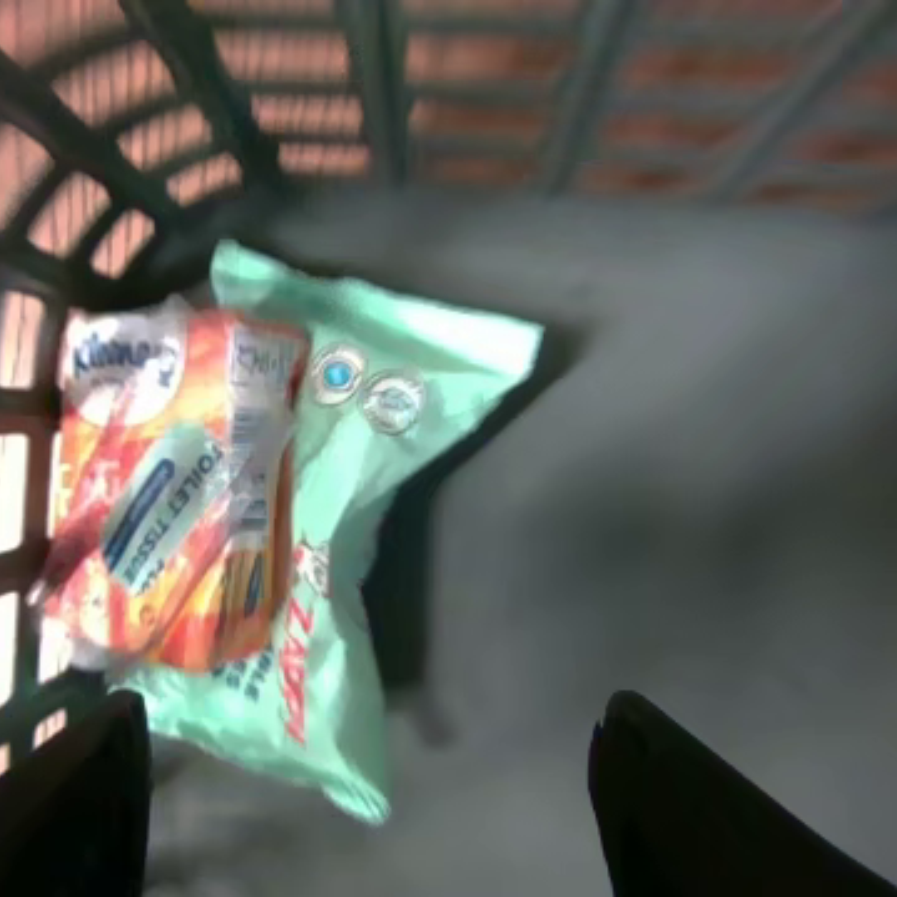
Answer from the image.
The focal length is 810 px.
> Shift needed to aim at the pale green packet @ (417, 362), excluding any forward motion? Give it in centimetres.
right by 1.1 centimetres; up by 1.1 centimetres
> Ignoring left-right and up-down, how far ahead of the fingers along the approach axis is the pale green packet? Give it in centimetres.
9.7 centimetres
